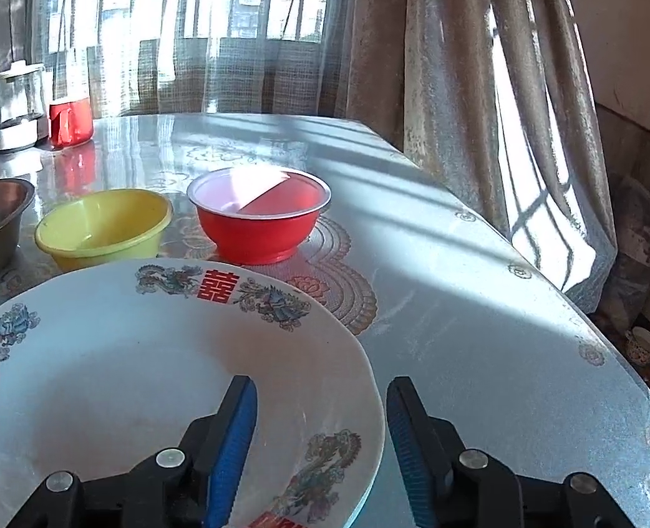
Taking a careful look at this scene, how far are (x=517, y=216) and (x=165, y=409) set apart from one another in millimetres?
1079

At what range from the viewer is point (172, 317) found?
19.9cm

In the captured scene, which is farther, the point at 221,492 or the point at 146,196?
the point at 146,196

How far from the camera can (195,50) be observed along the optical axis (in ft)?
3.120

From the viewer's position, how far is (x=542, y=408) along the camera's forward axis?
8.07 inches

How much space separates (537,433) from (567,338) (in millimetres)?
117

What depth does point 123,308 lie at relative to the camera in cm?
19.3

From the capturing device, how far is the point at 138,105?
3.407 ft

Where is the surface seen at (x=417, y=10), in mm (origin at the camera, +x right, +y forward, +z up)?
(234, 796, 644)

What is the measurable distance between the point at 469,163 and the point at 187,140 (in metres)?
0.688

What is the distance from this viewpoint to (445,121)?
88.6cm

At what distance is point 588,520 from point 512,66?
3.802ft

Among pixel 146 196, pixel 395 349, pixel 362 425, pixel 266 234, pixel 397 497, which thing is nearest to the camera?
pixel 362 425

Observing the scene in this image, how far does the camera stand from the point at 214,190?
0.325 meters

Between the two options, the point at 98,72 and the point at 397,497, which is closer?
the point at 397,497

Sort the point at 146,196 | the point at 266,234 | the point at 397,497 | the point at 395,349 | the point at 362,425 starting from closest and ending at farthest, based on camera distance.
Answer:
the point at 362,425
the point at 397,497
the point at 395,349
the point at 266,234
the point at 146,196

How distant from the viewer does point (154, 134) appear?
0.639m

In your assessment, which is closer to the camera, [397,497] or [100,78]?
[397,497]

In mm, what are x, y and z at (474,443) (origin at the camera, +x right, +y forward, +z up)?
(82, 182, -97)

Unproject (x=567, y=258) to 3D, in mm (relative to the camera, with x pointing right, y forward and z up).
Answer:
(811, 1098, 28)

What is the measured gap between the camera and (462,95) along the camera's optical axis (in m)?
0.870

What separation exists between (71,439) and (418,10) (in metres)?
1.036

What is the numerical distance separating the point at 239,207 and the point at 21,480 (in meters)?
0.292
